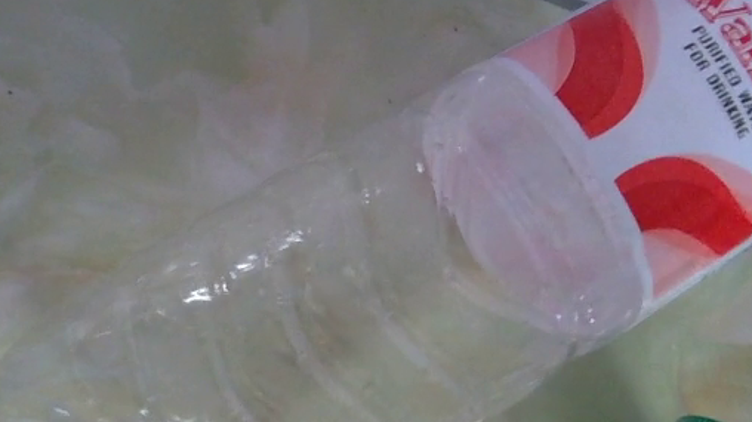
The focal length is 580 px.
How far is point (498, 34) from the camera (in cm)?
17.2
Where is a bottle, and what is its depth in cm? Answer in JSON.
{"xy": [268, 363], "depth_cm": 15.0}
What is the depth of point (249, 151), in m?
0.152
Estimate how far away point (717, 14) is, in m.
0.099
